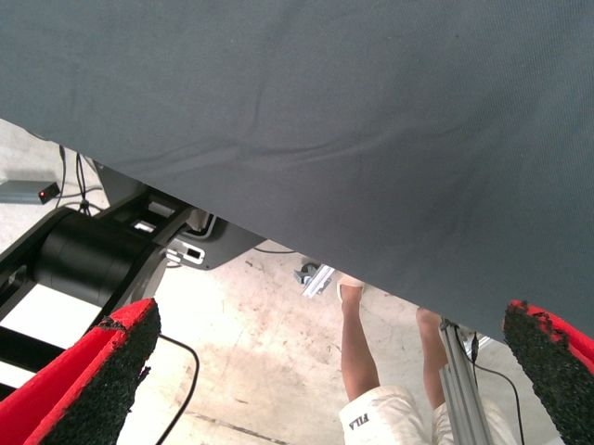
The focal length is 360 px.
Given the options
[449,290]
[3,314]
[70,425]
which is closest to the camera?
[70,425]

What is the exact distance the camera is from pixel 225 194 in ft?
0.870

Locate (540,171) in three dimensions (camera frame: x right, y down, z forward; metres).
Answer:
(0.158, -0.030, 0.235)

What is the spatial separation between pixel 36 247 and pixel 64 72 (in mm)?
196

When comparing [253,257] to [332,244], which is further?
[253,257]

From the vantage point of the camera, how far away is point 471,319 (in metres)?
0.305

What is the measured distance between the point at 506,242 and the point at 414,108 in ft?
0.416

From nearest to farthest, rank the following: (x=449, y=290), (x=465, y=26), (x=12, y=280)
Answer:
1. (x=465, y=26)
2. (x=449, y=290)
3. (x=12, y=280)

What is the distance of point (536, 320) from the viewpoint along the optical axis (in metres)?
0.084

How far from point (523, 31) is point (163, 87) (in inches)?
8.60

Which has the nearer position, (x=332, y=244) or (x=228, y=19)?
(x=228, y=19)

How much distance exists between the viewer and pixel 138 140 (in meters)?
0.252

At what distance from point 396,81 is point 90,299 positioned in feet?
1.317

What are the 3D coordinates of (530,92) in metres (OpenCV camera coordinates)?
(0.136, -0.075, 0.211)

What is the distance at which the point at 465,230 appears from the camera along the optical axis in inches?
10.41

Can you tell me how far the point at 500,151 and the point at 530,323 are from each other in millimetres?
178

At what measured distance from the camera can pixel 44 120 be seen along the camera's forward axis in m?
0.243

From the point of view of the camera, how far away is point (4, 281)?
0.359 m

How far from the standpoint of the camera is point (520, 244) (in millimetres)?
264

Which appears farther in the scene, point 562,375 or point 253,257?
point 253,257

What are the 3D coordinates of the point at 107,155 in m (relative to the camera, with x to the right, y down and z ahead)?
(-0.144, -0.046, 0.260)

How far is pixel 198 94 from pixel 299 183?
9.1 cm

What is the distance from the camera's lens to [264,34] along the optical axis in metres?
0.212
